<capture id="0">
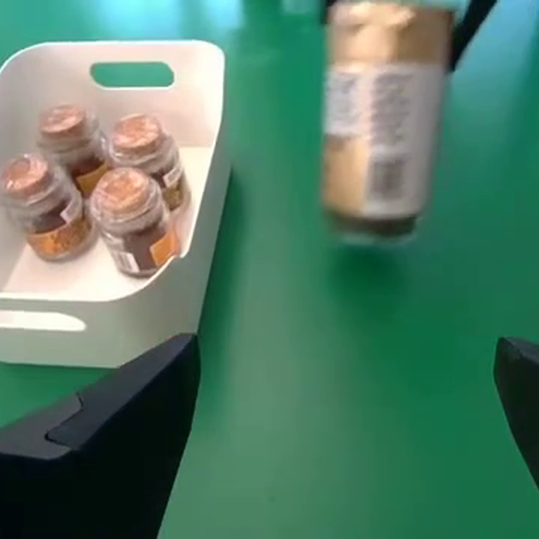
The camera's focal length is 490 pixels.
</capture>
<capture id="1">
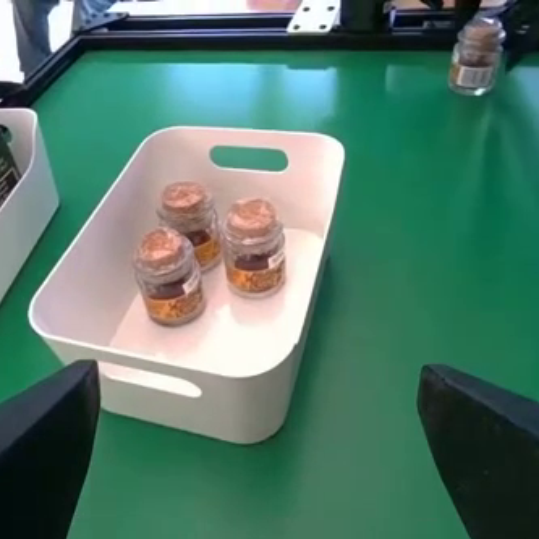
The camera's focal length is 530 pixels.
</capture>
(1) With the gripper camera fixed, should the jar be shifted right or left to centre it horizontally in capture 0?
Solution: left
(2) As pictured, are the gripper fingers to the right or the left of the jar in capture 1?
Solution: right
